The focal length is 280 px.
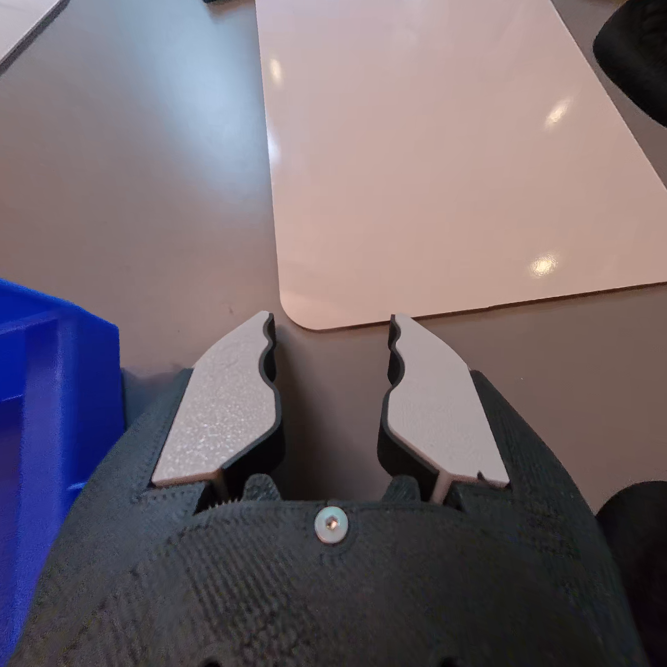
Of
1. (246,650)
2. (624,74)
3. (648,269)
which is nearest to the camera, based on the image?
(246,650)

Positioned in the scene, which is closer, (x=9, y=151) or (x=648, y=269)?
(x=648, y=269)

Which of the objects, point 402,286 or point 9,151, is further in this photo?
point 9,151

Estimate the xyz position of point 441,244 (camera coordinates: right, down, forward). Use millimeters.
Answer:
(62, -51, 161)

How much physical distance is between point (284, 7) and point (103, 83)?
0.156 m

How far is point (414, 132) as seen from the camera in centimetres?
18.6

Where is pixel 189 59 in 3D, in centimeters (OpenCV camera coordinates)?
(-11.1, -21.1, 21.5)

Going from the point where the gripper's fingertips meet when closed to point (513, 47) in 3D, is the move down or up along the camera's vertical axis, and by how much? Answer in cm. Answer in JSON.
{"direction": "up", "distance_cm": 20.2}

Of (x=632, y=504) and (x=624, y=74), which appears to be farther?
(x=624, y=74)

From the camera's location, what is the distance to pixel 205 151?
0.188 m

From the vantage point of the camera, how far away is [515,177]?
172mm

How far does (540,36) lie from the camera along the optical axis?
209 millimetres

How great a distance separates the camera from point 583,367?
0.138 meters

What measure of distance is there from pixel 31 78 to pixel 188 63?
0.399ft

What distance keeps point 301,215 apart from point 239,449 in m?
0.144

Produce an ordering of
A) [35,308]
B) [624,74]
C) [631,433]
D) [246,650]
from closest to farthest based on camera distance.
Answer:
1. [246,650]
2. [35,308]
3. [631,433]
4. [624,74]

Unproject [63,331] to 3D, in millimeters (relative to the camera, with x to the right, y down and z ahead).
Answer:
(-95, -1, 99)

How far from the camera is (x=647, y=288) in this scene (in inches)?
5.86

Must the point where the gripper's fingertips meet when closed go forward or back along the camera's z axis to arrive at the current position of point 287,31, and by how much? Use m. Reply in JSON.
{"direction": "forward", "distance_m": 0.076}

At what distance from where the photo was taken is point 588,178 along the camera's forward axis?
6.70 inches

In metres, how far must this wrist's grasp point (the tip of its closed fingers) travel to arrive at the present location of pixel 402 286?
0.043

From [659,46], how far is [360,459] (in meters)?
0.312

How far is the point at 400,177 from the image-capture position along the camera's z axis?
17.5cm

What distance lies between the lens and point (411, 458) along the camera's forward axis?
0.067 metres

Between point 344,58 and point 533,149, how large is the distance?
151 mm

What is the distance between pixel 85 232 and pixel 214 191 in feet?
0.268

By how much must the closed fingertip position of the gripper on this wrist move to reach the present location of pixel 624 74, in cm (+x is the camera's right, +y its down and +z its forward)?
(19.5, -16.4, 4.3)
